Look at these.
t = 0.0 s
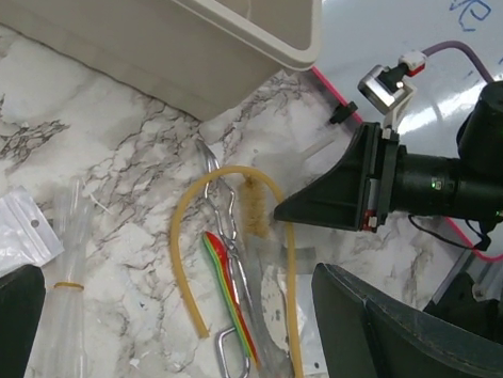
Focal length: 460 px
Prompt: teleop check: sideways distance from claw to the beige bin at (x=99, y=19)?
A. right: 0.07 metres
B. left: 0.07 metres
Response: B

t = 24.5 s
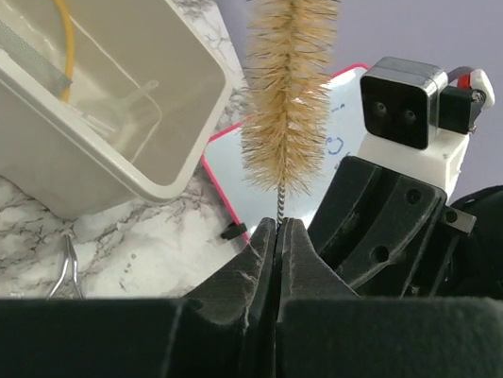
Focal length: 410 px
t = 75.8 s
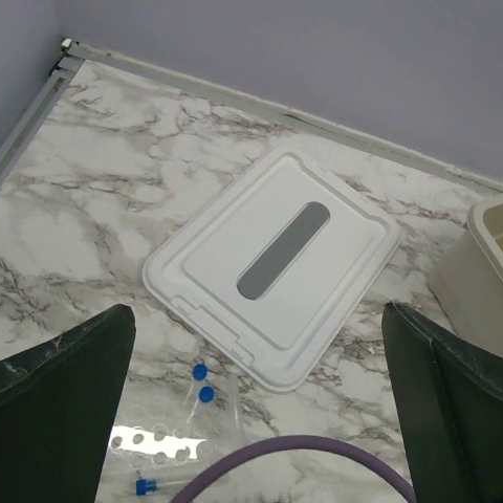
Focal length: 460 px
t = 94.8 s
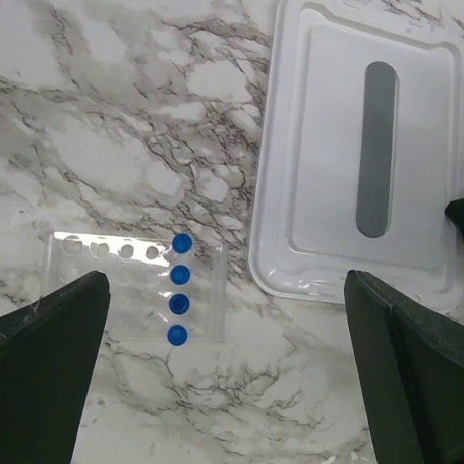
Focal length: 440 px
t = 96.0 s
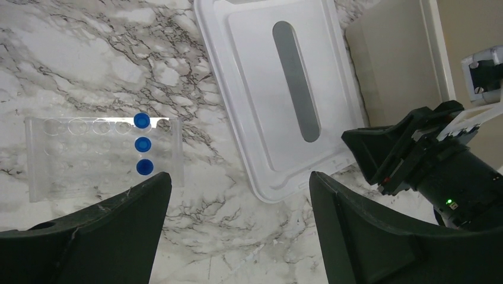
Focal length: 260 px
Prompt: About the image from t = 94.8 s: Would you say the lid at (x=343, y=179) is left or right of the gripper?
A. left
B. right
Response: B

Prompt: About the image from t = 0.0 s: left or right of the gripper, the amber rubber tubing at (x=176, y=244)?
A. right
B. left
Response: B

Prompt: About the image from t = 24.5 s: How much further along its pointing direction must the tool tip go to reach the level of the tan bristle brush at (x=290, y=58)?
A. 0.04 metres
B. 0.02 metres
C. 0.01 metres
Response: B

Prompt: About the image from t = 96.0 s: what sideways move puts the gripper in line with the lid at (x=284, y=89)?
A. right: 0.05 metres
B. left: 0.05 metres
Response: A

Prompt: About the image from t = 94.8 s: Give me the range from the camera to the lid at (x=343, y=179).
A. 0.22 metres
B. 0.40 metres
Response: B

